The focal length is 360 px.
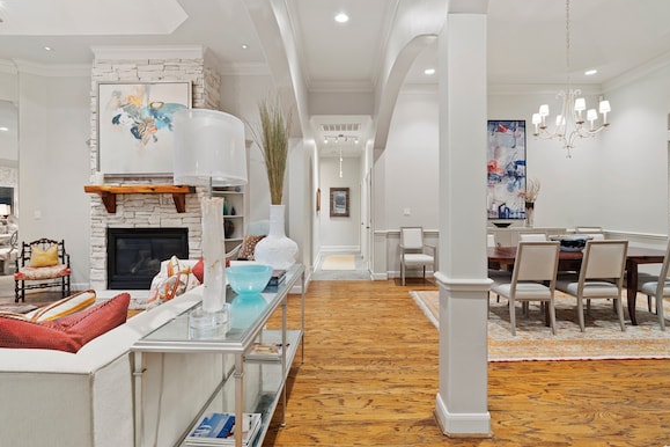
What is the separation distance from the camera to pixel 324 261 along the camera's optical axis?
924cm

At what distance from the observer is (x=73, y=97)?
18.5ft

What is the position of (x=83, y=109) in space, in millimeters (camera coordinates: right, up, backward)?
(-3906, 1772, -5657)

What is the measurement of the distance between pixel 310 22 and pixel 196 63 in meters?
1.92

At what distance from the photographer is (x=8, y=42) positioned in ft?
16.1

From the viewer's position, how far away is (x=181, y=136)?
1.43 m

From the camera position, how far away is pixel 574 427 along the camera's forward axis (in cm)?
198

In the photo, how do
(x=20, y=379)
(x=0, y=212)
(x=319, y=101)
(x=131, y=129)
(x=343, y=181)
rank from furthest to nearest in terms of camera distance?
(x=343, y=181)
(x=0, y=212)
(x=319, y=101)
(x=131, y=129)
(x=20, y=379)

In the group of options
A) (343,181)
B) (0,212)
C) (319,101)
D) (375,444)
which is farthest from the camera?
(343,181)

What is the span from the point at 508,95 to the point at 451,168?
5659 mm

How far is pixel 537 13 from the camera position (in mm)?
4281

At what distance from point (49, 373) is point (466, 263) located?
1.81 metres

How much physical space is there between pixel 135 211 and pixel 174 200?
0.61 metres

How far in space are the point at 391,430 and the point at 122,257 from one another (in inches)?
189

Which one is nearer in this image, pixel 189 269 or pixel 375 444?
pixel 375 444

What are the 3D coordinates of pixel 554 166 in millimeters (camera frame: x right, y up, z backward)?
(4063, 1056, -6496)

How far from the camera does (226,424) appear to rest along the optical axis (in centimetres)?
144

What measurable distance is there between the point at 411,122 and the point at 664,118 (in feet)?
12.3

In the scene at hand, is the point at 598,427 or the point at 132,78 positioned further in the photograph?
the point at 132,78

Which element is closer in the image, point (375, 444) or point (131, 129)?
point (375, 444)

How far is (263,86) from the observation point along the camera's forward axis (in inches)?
221

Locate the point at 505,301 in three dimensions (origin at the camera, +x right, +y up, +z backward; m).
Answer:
(2.31, -1.06, -4.74)

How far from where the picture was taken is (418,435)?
76.0 inches
